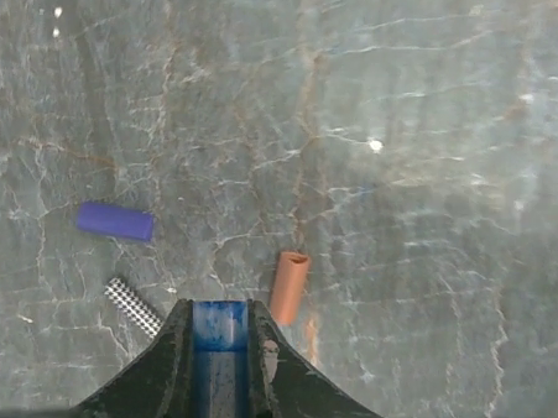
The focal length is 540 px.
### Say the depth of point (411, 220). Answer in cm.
22.8 cm.

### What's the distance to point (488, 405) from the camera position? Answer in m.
0.257 m.

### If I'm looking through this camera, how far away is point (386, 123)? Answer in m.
0.216 m.

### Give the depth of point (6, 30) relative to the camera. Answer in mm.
200 mm.

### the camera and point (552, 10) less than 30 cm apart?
Yes.

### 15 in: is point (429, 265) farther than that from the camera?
No.

